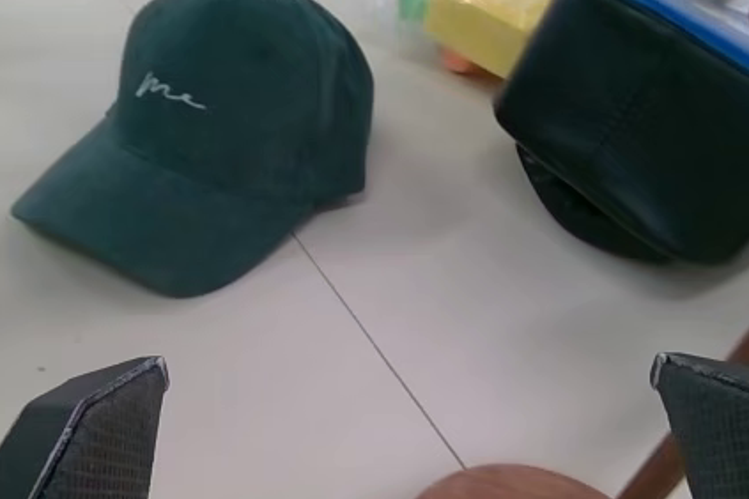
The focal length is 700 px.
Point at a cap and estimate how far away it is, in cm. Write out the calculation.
Position in the image: (215, 128)
Edges: (118, 78), (322, 209)
Size in pixels = √((322 − 118)² + (209 − 78)²) = 242 px
Real size ≈ 15.3 cm
Depth = focal length × real size / size in pixels = 700 × 15.3 / 242 = 44.3 cm
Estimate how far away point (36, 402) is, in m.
0.080
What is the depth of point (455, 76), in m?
0.664
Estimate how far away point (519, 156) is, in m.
0.533
